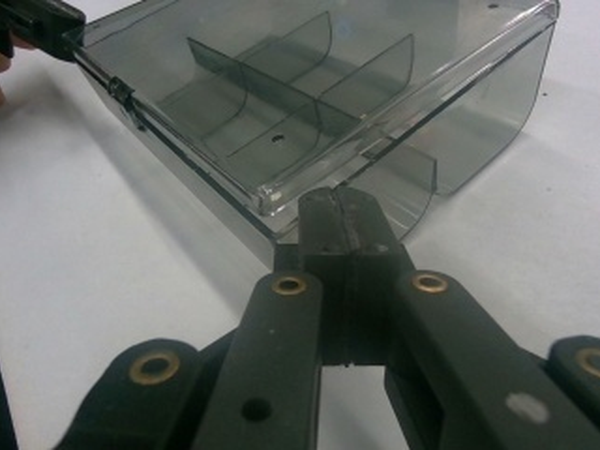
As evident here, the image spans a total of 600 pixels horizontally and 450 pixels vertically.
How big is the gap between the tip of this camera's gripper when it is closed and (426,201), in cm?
4.8

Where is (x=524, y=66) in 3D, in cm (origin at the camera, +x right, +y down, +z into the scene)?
(7.4, -5.2, 13.3)

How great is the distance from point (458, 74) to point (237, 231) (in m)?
0.088

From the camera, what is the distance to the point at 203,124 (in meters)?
0.215

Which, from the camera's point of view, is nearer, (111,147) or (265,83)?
(265,83)

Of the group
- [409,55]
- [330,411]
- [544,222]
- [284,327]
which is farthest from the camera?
[409,55]

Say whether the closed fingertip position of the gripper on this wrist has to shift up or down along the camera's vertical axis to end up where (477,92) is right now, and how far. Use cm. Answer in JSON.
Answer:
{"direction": "up", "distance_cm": 4.9}

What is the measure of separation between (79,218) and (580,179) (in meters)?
0.211

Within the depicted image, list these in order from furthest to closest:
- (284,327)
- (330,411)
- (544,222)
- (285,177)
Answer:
(544,222) → (330,411) → (285,177) → (284,327)

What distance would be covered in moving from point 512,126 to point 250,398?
0.486 feet

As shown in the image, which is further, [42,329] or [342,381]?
[42,329]

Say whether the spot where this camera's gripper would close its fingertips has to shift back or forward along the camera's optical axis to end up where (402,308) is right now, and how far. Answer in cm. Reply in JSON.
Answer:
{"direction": "back", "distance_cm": 4.1}

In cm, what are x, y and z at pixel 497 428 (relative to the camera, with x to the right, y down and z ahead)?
(2.2, 2.3, 4.5)

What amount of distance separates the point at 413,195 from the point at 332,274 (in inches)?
2.48

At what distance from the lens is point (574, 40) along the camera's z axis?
19.6cm

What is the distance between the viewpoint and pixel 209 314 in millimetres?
143

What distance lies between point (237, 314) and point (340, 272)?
7.0cm

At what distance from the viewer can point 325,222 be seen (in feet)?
0.300

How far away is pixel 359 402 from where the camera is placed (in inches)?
4.47

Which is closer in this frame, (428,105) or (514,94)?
(428,105)

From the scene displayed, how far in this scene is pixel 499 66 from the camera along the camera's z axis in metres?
0.123

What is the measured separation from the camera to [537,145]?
0.158 m

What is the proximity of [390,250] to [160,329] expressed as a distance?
97 mm

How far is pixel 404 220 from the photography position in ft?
0.454

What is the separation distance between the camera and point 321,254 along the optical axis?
81mm

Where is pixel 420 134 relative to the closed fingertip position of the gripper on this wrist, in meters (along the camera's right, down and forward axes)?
(0.024, -0.034, 0.003)

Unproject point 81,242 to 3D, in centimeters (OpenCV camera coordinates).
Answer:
(-9.8, 0.8, 18.2)
